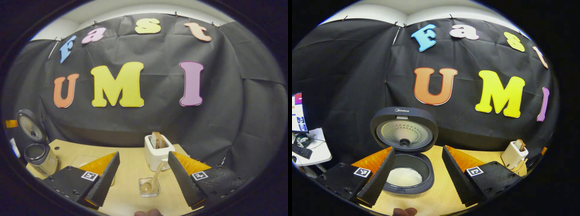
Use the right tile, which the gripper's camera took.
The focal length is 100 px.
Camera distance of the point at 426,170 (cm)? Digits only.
29.0
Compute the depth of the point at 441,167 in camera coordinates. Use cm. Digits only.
43.0
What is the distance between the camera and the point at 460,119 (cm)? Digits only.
57.9
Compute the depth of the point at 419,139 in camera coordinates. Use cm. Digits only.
32.9
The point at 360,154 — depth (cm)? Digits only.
61.2
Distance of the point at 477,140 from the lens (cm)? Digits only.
57.4
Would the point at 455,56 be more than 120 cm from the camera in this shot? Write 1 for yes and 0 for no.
0
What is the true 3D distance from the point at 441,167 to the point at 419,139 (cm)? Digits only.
28.0
